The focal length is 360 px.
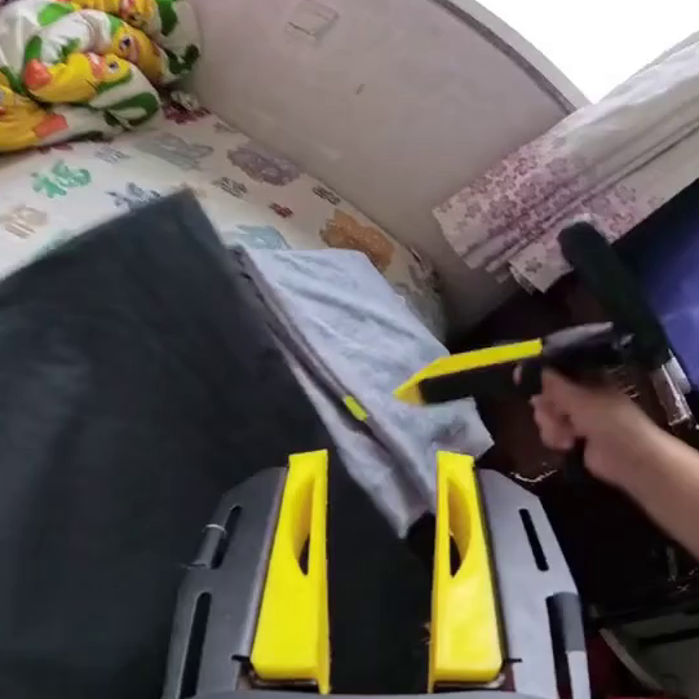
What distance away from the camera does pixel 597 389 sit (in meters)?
0.219

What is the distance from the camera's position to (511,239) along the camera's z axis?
0.855m

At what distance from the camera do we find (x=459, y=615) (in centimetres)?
5.6

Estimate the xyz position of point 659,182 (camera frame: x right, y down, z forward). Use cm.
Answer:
(67.4, -43.9, 61.4)

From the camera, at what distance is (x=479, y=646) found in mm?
49

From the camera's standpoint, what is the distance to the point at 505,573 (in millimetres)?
65

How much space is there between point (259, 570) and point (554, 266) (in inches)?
36.55

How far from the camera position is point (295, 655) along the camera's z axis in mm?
51

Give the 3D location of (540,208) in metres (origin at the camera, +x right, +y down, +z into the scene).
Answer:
(0.435, -0.357, 0.776)

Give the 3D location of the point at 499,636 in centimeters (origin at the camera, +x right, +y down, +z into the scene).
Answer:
(2.9, 5.4, 5.1)

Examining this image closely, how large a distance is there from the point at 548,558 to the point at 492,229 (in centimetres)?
91.1

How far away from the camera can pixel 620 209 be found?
26.50 inches

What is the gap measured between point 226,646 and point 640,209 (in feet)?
3.206

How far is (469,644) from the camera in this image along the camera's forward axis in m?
0.050

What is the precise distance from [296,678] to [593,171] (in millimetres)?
967

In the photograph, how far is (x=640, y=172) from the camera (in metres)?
0.639
